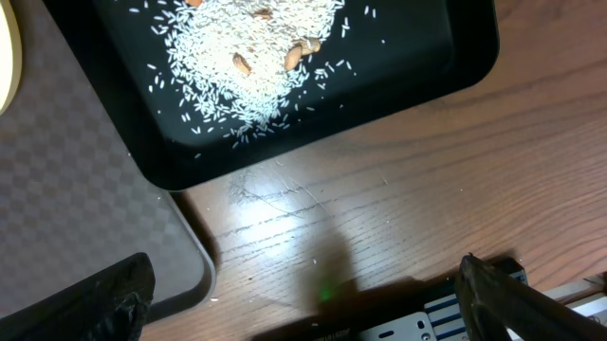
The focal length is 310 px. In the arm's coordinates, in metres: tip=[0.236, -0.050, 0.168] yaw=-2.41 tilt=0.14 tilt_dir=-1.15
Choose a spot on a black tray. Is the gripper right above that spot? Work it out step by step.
Black tray: pixel (434, 57)
Going straight down, the gripper lands at: (292, 148)
Gap right in the image: about 0.115 m
Gap up in the image: about 0.078 m
Image right, in the arm's axes = (cos(yaw), sin(yaw)) = (cos(-2.41), sin(-2.41)) = (-0.744, -0.668)
Image up, in the arm's axes = (-sin(yaw), cos(yaw)) = (0.668, -0.744)
Move = gap right * image right + gap up * image up = 0.115 * (-0.744, -0.668) + 0.078 * (0.668, -0.744) = (-0.033, -0.135) m
Goal = tip + move = (0.236, -0.050) + (-0.033, -0.135) = (0.203, -0.185) m
Length of the move = sqrt((-0.033)^2 + (-0.135)^2) = 0.139 m
Lined up (within 0.02 m)? 0.139 >= 0.02, so no
